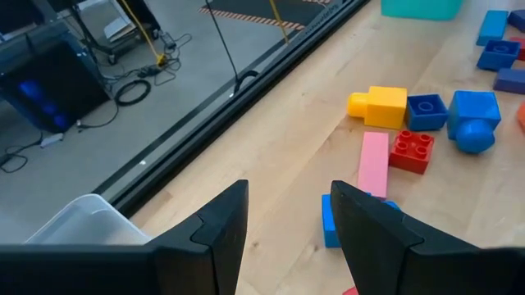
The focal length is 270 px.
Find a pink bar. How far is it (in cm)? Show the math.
Location: (372, 176)
Opposite edges: (359, 164), (387, 165)
Apparent span = √((387 − 359)² + (165 − 164)²) = 28 px
True span ≈ 2.4 cm
Depth = focal length × true span / apparent span = 270 × 2.4 / 28 = 23.1 cm
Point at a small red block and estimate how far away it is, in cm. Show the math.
Location: (411, 152)
Opposite edges: (406, 170), (416, 133)
Apparent span = √((416 − 406)² + (170 − 133)²) = 38 px
True span ≈ 3.6 cm
Depth = focal length × true span / apparent span = 270 × 3.6 / 38 = 25.6 cm
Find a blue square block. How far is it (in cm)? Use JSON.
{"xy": [427, 113], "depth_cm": 26.3}
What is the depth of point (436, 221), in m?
0.21
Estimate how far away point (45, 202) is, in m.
1.48
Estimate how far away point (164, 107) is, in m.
1.86
